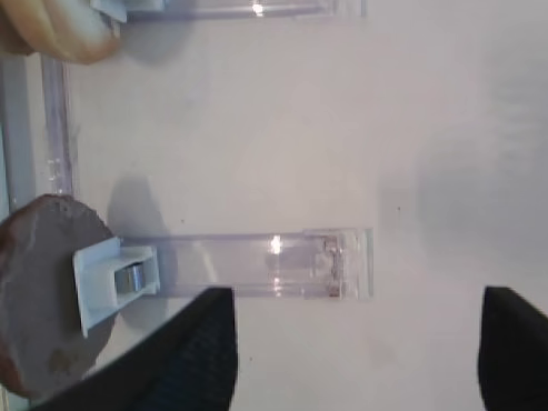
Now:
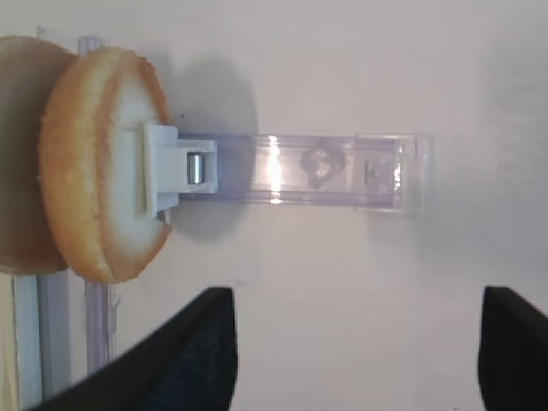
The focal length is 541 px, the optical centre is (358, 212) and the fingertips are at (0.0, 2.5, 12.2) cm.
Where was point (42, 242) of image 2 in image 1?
out of view
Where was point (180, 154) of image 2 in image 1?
out of view
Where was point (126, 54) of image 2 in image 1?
out of view
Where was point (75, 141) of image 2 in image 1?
out of view
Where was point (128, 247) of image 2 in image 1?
[73, 22]
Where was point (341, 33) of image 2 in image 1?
out of view
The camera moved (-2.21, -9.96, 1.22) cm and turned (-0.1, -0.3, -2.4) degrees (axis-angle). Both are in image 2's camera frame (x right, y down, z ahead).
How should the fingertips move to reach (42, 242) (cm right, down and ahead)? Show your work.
Match in image 1: out of view, so can't triangulate
Estimated depth ~ 21.0 cm
Right of the camera ~ -12.1 cm
Down from the camera ~ 1.2 cm
Offset = (right, down, depth) - fingertips = (-12.1, 1.2, 21.0) - (0.0, 2.5, 12.2) = (-12.1, -1.3, 8.8) cm
Would closing now pinch that exact spot? no
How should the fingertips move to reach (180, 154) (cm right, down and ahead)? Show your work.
Match in image 1: out of view, so can't triangulate
Estimated depth ~ 23.4 cm
Right of the camera = (x - centre x) * depth / focal length = (180 - 358) * 23.4 / 541 = -7.7 cm
Down from the camera = (y - centre y) * depth / focal length = (154 - 212) * 23.4 / 541 = -2.5 cm
Offset = (right, down, depth) - fingertips = (-7.7, -2.5, 23.4) - (0.0, 2.5, 12.2) = (-7.7, -5.0, 11.2) cm
Would closing now pinch that exact spot? no
